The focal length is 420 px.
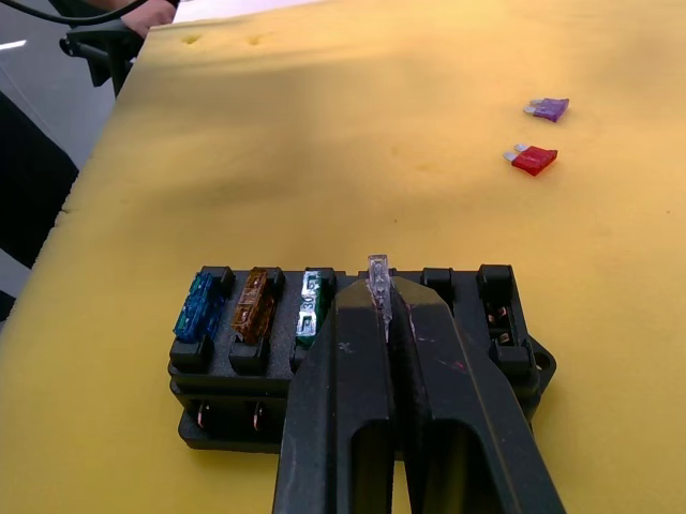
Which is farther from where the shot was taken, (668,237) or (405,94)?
(405,94)

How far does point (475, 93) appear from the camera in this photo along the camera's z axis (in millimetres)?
243

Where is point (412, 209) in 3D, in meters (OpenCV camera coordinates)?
(0.029, -0.019, 0.181)

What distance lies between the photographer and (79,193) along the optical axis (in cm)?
20.6

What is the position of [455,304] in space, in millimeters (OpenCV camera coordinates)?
(31, 14, 118)

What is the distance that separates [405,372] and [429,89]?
0.716ft

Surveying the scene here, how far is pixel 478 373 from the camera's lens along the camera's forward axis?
0.065m

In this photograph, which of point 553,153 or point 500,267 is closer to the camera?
point 500,267

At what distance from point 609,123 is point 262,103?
18.9 centimetres

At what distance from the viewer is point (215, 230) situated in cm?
18.0

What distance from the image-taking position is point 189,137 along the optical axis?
0.765 feet

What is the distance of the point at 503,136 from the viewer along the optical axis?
21.2 cm

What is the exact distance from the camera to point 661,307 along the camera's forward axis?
0.137m

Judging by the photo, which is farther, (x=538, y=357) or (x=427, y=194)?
(x=427, y=194)

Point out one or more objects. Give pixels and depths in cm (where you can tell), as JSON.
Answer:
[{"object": "amber fuse", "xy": [255, 301], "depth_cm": 11.4}, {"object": "clear fuse", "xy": [377, 282]}, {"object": "purple fuse", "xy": [547, 107], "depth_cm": 22.3}, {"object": "green fuse", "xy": [312, 301], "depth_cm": 11.5}, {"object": "blue fuse", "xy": [198, 305], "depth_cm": 11.6}, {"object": "red fuse", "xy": [532, 160], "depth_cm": 19.3}]

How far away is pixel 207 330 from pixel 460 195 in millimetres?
121

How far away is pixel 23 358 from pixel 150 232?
65mm

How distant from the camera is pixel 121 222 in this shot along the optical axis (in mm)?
189
